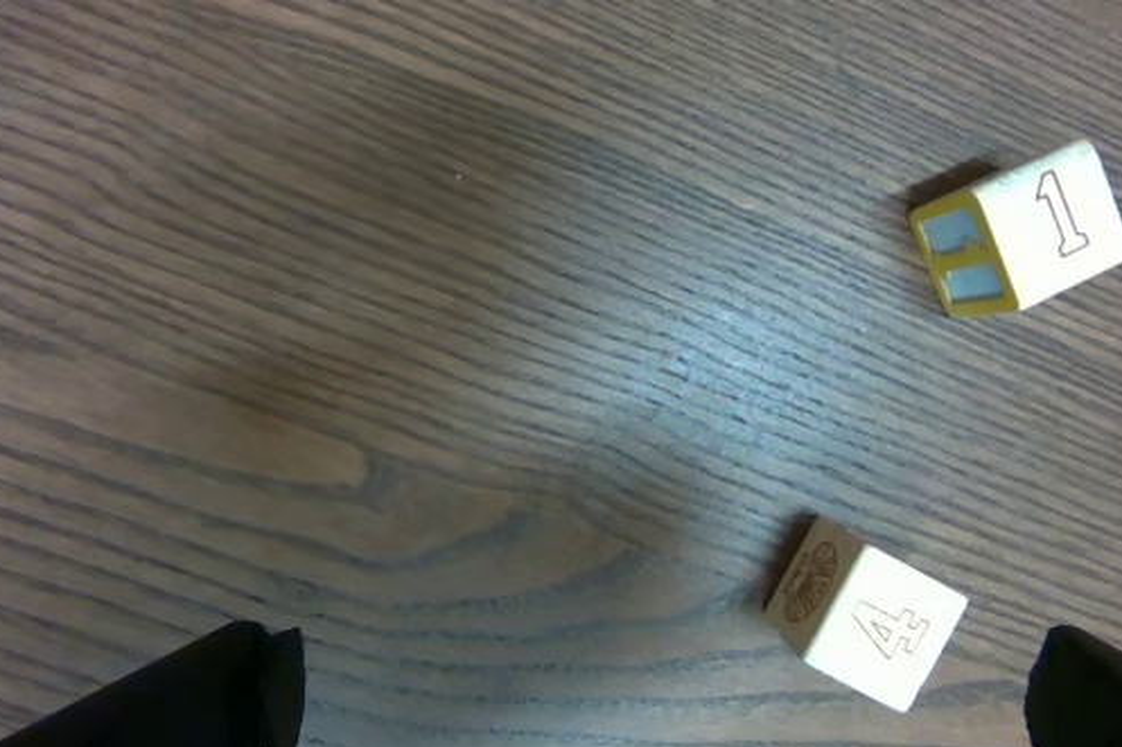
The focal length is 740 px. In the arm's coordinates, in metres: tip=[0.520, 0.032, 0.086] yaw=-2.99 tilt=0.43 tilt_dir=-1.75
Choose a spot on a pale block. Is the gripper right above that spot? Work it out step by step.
Pale block: pixel (863, 612)
Going straight down, the gripper lands at: (578, 527)
Error right in the picture ≈ 0.061 m
Error up in the picture ≈ -0.014 m
Picture right, in the arm's axes = (cos(yaw), sin(yaw)) = (cos(-2.99), sin(-2.99)) = (-0.989, -0.151)
Picture up, in the arm's axes = (-sin(yaw), cos(yaw)) = (0.151, -0.989)
Move = error right · picture right + error up · picture up = 0.061 · (-0.989, -0.151) + (-0.014) · (0.151, -0.989) = (-0.062, 0.005) m
Goal = tip + move = (0.520, 0.032) + (-0.062, 0.005) = (0.458, 0.037) m
Distance to move = √((-0.062)² + 0.005²) = 0.062 m
Lined up (within 0.02 m)? 0.062 ≥ 0.02, so no
